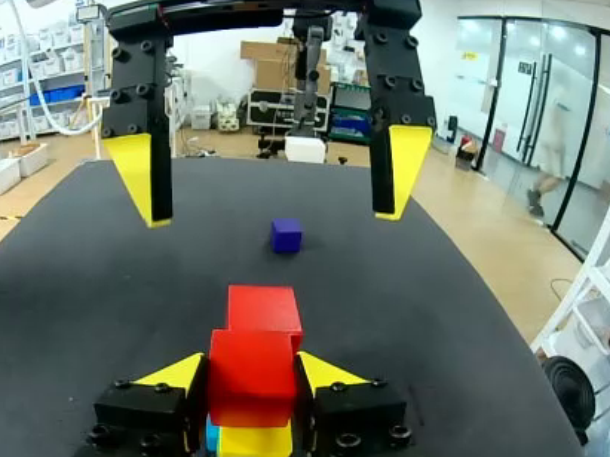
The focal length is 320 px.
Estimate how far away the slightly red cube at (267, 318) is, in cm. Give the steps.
Real size ~ 3.1 cm
Opposite edges: (227, 317), (298, 319)
Apparent size = sqrt((298 - 227)**2 + (319 - 317)**2) = 71 px
Distance from the camera = focal length * real size / apparent size = 320 * 3.1 / 71 = 14.0 cm
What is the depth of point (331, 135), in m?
3.665
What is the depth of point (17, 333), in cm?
22.7
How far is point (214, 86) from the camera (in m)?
3.791
